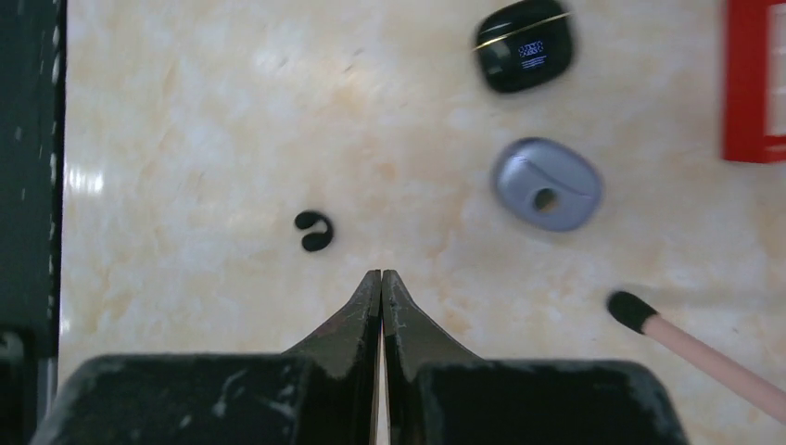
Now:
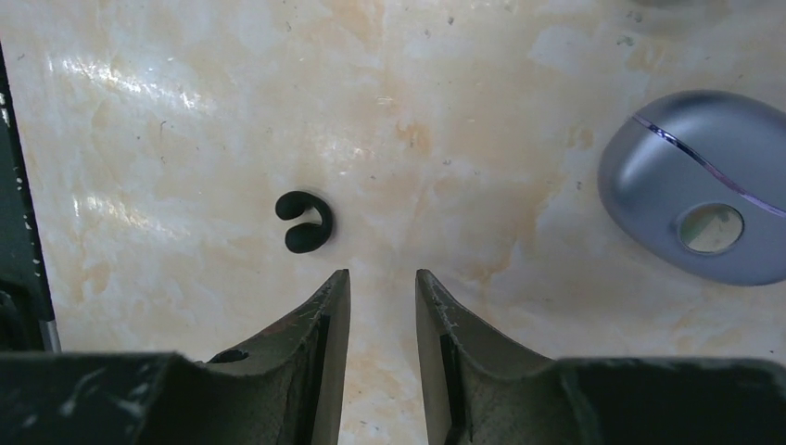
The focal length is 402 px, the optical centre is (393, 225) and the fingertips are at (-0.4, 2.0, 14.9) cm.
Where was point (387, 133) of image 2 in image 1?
[368, 170]
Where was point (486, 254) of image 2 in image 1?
[434, 240]
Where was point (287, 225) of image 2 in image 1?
[301, 235]
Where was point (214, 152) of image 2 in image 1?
[243, 190]
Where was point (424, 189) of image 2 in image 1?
[393, 202]
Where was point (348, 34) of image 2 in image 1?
[342, 113]
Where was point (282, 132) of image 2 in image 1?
[296, 173]
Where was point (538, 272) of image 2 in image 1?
[465, 247]
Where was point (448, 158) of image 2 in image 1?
[406, 182]
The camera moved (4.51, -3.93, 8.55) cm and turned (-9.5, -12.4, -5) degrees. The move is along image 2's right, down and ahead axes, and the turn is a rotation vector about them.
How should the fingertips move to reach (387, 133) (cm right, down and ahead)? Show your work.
Match in image 1: (368, 170)
Lens distortion: small
Without the rotation = (368, 170) rotated by (9.5, 12.4, 5) degrees = (465, 100)
Disparity in x = 465 − 387 = 78 px
Pixels from centre = 465 − 393 = 72 px
Depth = (focal length × move right − pixels from centre × move ahead) ÷ disparity = (402 × 4.51 − 72 × 8.55) ÷ 78 = (1813.02 − 615.6) ÷ 78 = 1197.42 ÷ 78 = 15.4 cm
Right of the camera = (x − centre x) × depth ÷ focal length = (387 − 393) × 15.4 ÷ 402 = -0.2 cm
Down from the camera = (y − centre y) × depth ÷ focal length = (133 − 225) × 15.4 ÷ 402 = -3.5 cm
Offset = (right, down, depth) − fingertips = (-0.2, -3.5, 15.4) − (-0.4, 2.0, 14.9) = (0.2, -5.5, 0.5) cm
Between the fingers? no
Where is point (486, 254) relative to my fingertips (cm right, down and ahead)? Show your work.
Match in image 1: (434, 240)
Lens distortion: small
Without the rotation = (434, 240) rotated by (9.5, 12.4, 5) degrees = (528, 180)
Disparity in y = 180 − 254 = -74 px
Pixels from centre = 180 − 225 = -45 px
Depth = (focal length × move down − pixels from centre × move ahead) ÷ disparity = (402 × (-3.93) − (-45) × 8.55) ÷ (-74) = (-1579.86 − (-384.75)) ÷ (-74) = -1195.11 ÷ (-74) = 16.2 cm
Right of the camera = (x − centre x) × depth ÷ focal length = (486 − 393) × 16.2 ÷ 402 = 3.7 cm
Down from the camera = (y − centre y) × depth ÷ focal length = (254 − 225) × 16.2 ÷ 402 = 1.2 cm
Offset = (right, down, depth) − fingertips = (3.7, 1.2, 16.2) − (-0.4, 2.0, 14.9) = (4.1, -0.8, 1.3) cm
Between the fingers? maybe
